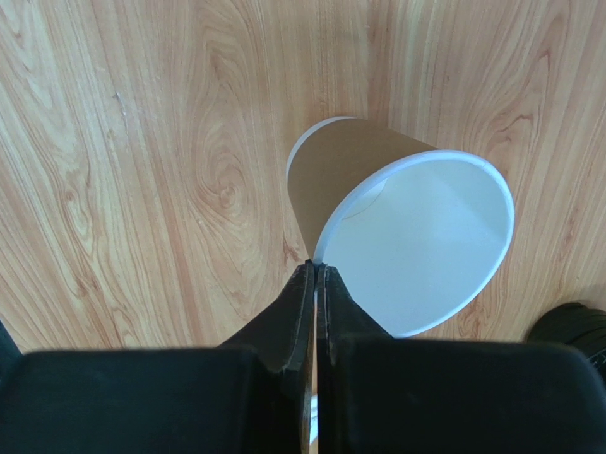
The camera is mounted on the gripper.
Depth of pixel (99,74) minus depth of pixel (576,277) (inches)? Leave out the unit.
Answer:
-6.2
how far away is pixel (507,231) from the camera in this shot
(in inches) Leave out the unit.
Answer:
6.4
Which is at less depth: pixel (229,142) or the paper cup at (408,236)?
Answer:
paper cup at (408,236)
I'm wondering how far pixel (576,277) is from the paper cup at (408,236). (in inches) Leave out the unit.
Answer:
10.6
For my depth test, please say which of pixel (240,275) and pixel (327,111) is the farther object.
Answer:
pixel (240,275)
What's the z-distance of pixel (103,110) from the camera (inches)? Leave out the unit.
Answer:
8.8
